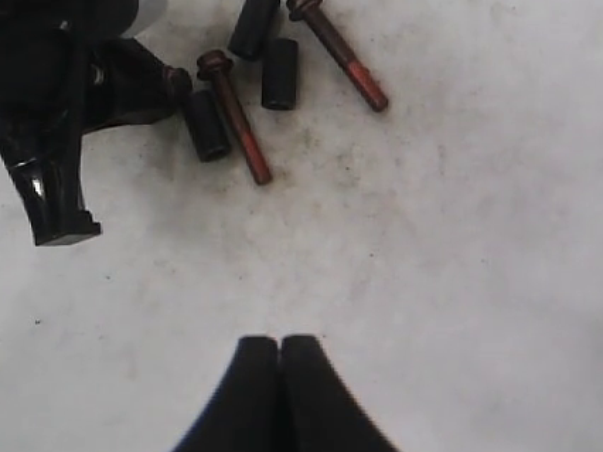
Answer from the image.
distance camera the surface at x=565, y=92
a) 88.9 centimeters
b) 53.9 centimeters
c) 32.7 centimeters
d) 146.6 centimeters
c
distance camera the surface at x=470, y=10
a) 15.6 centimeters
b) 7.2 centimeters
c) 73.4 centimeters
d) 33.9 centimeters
d
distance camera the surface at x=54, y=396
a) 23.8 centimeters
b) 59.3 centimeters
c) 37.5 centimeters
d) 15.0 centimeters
c
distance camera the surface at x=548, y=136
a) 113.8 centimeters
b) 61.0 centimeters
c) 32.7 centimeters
c
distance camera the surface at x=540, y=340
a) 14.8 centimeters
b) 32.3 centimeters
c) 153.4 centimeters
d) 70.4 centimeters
b
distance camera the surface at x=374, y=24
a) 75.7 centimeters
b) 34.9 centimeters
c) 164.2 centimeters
b
